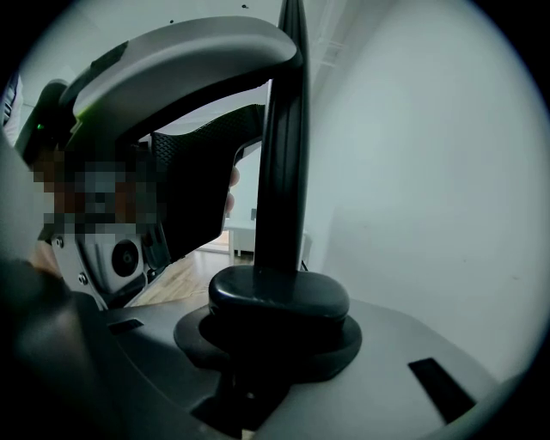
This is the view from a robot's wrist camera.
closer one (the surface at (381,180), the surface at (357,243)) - the surface at (381,180)
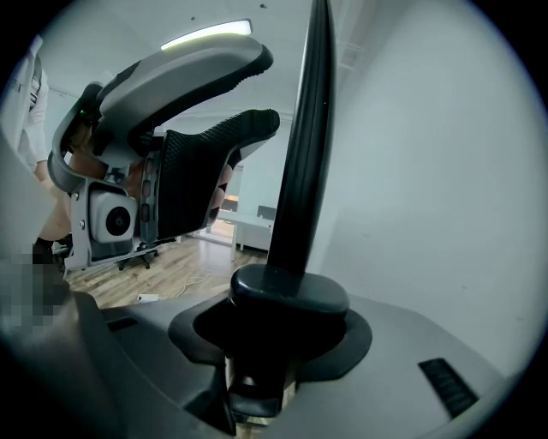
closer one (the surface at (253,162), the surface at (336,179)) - the surface at (336,179)
